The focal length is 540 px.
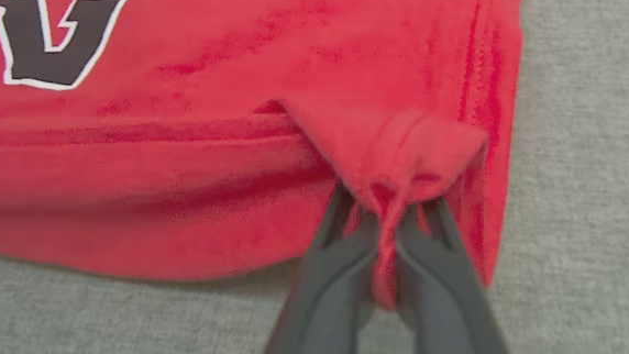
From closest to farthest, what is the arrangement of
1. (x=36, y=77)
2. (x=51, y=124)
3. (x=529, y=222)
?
1. (x=529, y=222)
2. (x=51, y=124)
3. (x=36, y=77)

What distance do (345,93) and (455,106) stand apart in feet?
0.111

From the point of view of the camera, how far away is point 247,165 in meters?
0.140

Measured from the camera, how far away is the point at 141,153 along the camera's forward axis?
148mm

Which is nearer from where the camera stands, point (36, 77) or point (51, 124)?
point (51, 124)

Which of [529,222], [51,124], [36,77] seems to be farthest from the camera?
[36,77]

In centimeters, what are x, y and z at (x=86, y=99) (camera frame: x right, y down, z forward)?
(-7.1, -2.5, 17.8)

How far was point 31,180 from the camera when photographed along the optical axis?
15.3cm

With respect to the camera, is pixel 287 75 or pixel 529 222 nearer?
pixel 529 222

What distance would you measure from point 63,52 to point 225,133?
0.085 meters

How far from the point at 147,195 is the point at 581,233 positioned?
0.113m

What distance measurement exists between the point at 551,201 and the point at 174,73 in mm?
122

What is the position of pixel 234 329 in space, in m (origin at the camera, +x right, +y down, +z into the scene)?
(-0.019, 0.037, 0.138)

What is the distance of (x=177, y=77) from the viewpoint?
0.582 ft

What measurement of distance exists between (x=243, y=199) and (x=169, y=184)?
0.019m

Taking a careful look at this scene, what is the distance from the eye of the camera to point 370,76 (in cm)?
16.4

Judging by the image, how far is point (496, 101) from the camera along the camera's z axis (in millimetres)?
147

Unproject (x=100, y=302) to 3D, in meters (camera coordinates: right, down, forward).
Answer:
(-0.054, 0.032, 0.149)

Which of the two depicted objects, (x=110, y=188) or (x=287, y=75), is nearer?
(x=110, y=188)

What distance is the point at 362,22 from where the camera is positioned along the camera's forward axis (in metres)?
0.179

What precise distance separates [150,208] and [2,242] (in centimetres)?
4.6

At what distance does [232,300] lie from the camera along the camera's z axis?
0.466ft

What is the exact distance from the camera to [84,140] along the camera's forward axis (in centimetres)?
15.6
